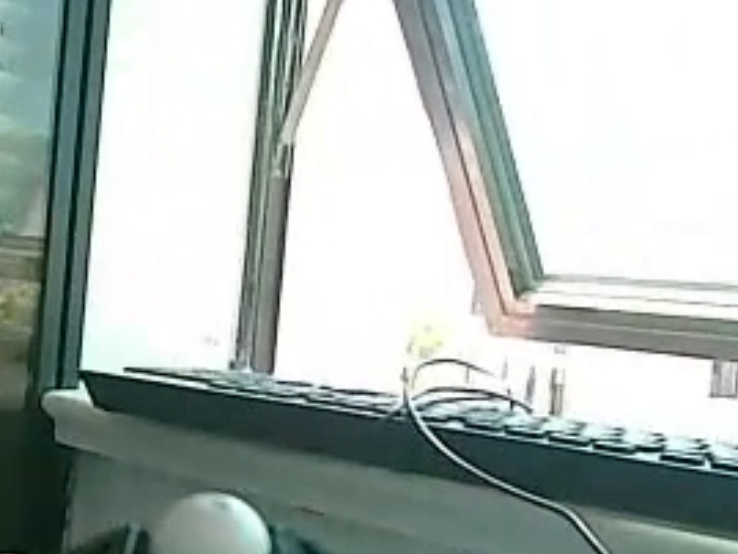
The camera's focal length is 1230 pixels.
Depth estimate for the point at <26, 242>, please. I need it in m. Approximately 0.806 m.
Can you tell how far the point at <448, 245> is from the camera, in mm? Looks like 1110 mm.
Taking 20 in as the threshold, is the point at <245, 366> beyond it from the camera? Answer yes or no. Yes.
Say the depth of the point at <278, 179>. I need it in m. Depth: 0.943 m.
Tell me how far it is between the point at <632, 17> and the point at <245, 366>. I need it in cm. Estimated: 39.9 cm.
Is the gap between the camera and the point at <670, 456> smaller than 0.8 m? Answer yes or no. Yes.
